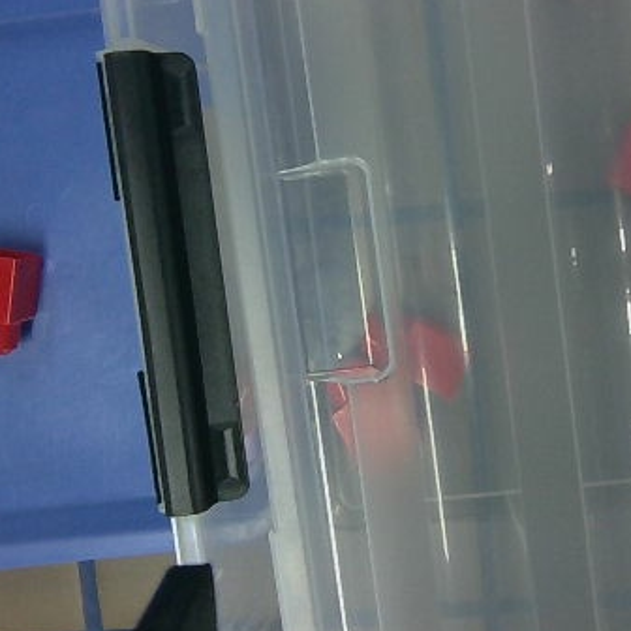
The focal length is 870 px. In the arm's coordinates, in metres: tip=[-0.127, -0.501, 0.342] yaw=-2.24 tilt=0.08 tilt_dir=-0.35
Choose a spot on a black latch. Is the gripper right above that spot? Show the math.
Black latch: pixel (173, 284)
Going straight down, the gripper lands at: (451, 346)
Gap right in the image ≈ -0.106 m
Gap up in the image ≈ 0.047 m
Image right, in the arm's axes = (cos(yaw), sin(yaw)) = (cos(-2.24), sin(-2.24)) = (-0.620, -0.784)
Image up, in the arm's axes = (-sin(yaw), cos(yaw)) = (0.784, -0.620)
Move = gap right · image right + gap up · image up = -0.106 · (-0.620, -0.784) + 0.047 · (0.784, -0.620) = (0.103, 0.054) m
Goal = tip + move = (-0.127, -0.501) + (0.103, 0.054) = (-0.024, -0.447) m
Length of the move = √(0.103² + 0.054²) = 0.116 m
Lined up (within 0.02 m)? 0.116 ≥ 0.02, so no
